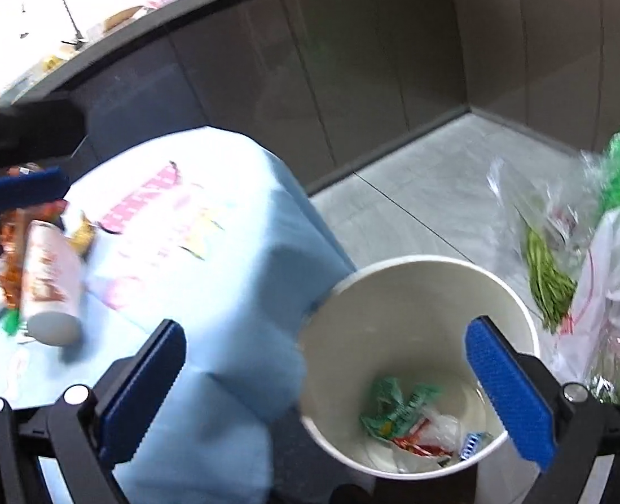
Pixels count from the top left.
- Which of the tipped paper cup at x=49, y=284 and the white bag at x=619, y=275 is at the front, depth-wise?
- the tipped paper cup
- For the white bin at x=416, y=266 and the light blue pig-print tablecloth at x=212, y=298, whose distance to the camera is larger?
- the white bin
- Tell me how far into the scene the spot at x=416, y=9 sits, measured from the camera. I need it in centimetres.
- 96.4 cm
- What's the z-distance of the spot at x=532, y=306 from the camera, in centimetres?
- 69.7 cm
